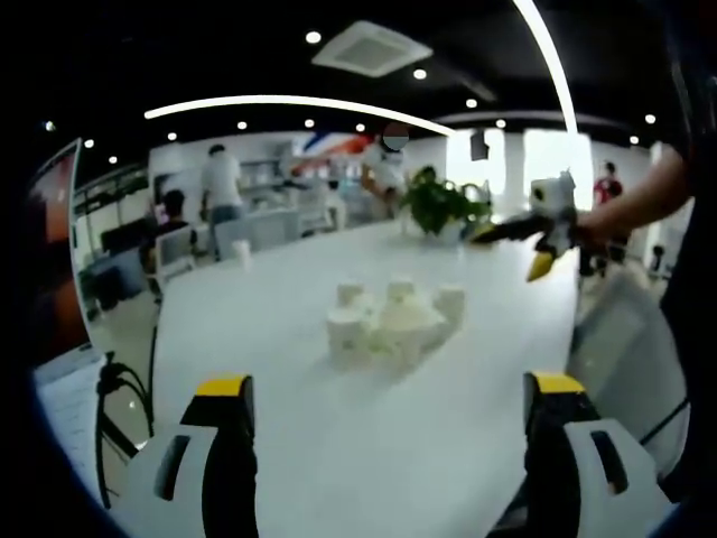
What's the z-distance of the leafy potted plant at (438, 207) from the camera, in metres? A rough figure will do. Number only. 0.88
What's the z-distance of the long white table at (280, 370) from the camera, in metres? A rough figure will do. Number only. 0.34
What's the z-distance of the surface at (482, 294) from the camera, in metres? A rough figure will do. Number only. 0.56
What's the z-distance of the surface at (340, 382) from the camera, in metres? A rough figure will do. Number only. 0.32
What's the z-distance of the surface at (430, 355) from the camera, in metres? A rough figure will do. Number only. 0.37
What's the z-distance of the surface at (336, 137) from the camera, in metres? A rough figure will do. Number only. 4.96
